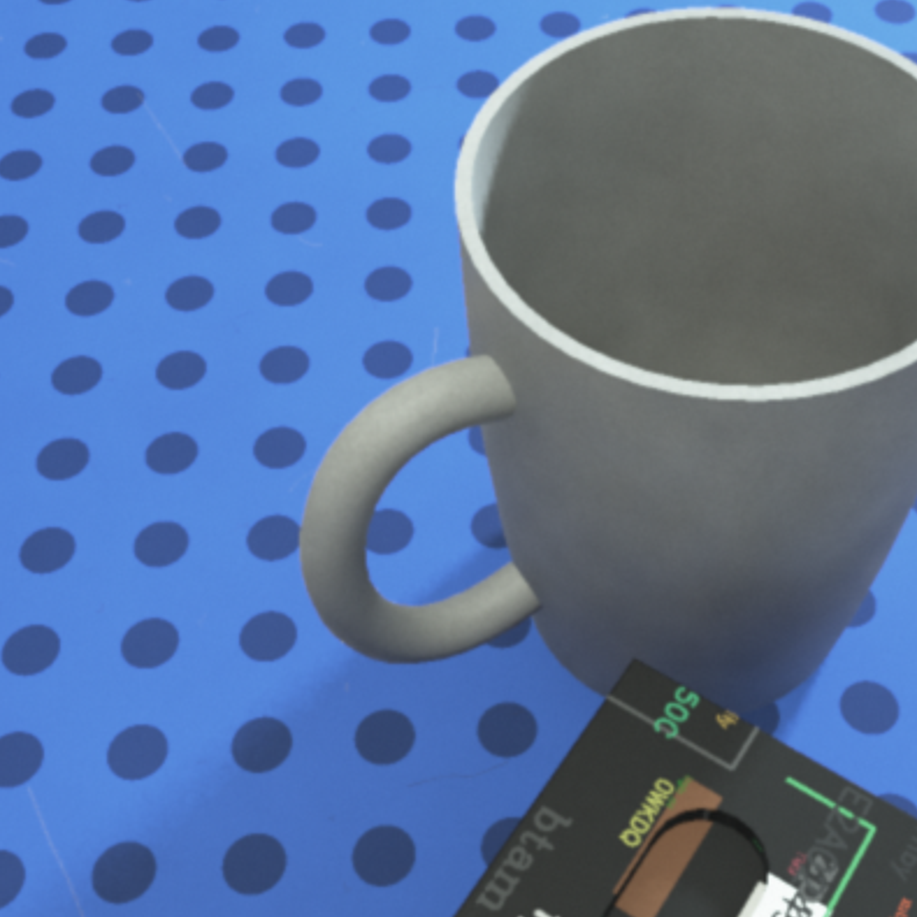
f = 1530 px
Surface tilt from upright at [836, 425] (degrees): 0
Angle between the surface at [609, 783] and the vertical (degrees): 90
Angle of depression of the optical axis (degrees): 54
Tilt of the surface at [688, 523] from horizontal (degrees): 88
